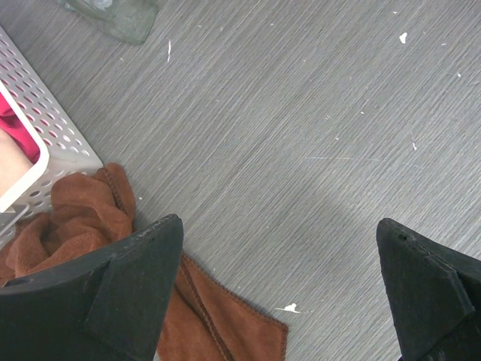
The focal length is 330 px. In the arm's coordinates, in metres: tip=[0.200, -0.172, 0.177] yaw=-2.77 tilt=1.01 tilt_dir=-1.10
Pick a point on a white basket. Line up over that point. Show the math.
White basket: at (68, 156)
Spot straight below the gripper: (307, 223)
Offset right in the picture ≈ -0.212 m
Offset up in the picture ≈ 0.061 m
Picture right, in the arm's axes = (cos(yaw), sin(yaw)) = (cos(-2.77), sin(-2.77)) = (-0.932, -0.363)
Picture up, in the arm's axes = (-sin(yaw), cos(yaw)) = (0.363, -0.932)
Move = offset right × picture right + offset up × picture up = -0.212 × (-0.932, -0.363) + 0.061 × (0.363, -0.932) = (0.220, 0.020) m
Target = tip + move = (0.200, -0.172) + (0.220, 0.020) = (0.420, -0.152) m
Distance to move = √(0.220² + 0.020²) = 0.221 m
Already lined up (within 0.02 m)? 0.221 ≥ 0.02, so no
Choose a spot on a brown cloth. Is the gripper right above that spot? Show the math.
Brown cloth: at (216, 330)
Spot straight below the gripper: (307, 223)
Offset right in the picture ≈ -0.083 m
Offset up in the picture ≈ -0.097 m
Picture right, in the arm's axes = (cos(yaw), sin(yaw)) = (cos(-2.77), sin(-2.77)) = (-0.932, -0.363)
Picture up, in the arm's axes = (-sin(yaw), cos(yaw)) = (0.363, -0.932)
Move = offset right × picture right + offset up × picture up = -0.083 × (-0.932, -0.363) + (-0.097) × (0.363, -0.932) = (0.042, 0.121) m
Target = tip + move = (0.200, -0.172) + (0.042, 0.121) = (0.242, -0.051) m
Distance to move = √(0.042² + 0.121²) = 0.128 m
Lined up (within 0.02 m)? 0.128 ≥ 0.02, so no
